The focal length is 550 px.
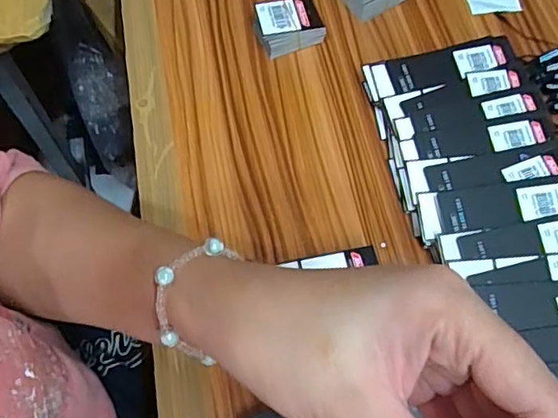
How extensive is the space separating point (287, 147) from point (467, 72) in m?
0.161

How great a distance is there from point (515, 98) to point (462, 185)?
0.093 metres

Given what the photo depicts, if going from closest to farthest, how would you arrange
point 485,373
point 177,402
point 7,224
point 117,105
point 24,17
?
point 485,373 → point 7,224 → point 177,402 → point 24,17 → point 117,105

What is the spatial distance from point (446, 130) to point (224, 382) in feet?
0.820

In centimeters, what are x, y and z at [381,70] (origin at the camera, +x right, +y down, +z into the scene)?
(8.5, -11.5, 45.5)

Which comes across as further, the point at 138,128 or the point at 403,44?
the point at 403,44

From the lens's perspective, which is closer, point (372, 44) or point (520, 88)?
point (520, 88)

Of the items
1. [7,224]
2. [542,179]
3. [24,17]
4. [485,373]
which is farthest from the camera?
[24,17]

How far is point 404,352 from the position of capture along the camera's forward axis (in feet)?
0.540

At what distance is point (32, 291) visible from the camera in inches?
11.61

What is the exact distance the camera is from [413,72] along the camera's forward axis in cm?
45.2

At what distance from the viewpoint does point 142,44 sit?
483 mm

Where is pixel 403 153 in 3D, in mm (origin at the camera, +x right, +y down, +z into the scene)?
(96, -43, 426)

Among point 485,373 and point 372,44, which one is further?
point 372,44

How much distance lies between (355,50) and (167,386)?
1.042 feet

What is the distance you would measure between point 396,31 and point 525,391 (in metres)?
0.426

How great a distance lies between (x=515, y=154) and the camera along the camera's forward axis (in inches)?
16.59

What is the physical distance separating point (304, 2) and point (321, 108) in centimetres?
9.6

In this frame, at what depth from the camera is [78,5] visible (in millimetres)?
549

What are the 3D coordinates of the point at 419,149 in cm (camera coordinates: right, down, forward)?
(10.8, -4.6, 42.5)

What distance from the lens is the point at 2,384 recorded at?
237 millimetres

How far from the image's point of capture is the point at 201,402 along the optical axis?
362 millimetres

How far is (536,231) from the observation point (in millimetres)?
398
